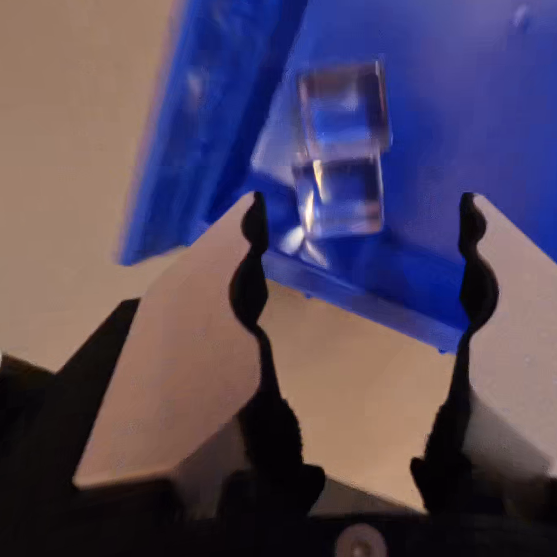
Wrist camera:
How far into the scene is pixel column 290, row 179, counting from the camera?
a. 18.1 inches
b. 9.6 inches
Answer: b.
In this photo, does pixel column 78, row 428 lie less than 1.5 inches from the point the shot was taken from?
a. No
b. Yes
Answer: a.
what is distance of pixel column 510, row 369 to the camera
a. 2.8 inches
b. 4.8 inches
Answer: a.
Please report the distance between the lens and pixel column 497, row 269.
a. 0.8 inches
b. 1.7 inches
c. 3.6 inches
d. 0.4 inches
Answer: c.
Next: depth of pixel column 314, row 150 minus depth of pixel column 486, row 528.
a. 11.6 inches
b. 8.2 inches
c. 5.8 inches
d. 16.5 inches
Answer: c.
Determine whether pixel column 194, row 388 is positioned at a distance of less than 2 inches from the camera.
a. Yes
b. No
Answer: b.
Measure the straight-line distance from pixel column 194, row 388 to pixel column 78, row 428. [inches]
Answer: 0.7 inches.
